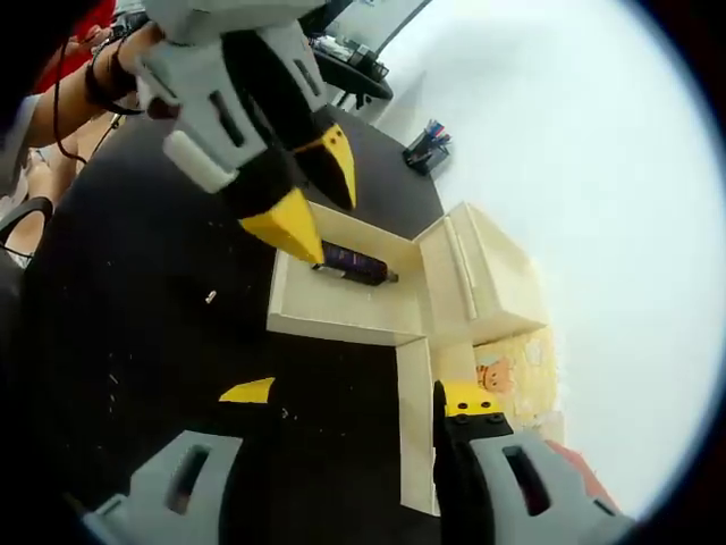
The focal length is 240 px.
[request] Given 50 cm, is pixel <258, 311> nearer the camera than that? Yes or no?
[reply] yes
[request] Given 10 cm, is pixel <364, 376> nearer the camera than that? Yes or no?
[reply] no
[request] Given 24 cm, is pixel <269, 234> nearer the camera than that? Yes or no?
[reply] yes
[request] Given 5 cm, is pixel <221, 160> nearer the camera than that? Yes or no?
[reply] no
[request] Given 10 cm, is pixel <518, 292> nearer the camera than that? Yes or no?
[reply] no
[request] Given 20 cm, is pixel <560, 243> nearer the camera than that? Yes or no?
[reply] no
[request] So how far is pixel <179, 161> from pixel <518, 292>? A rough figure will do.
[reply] 32 cm
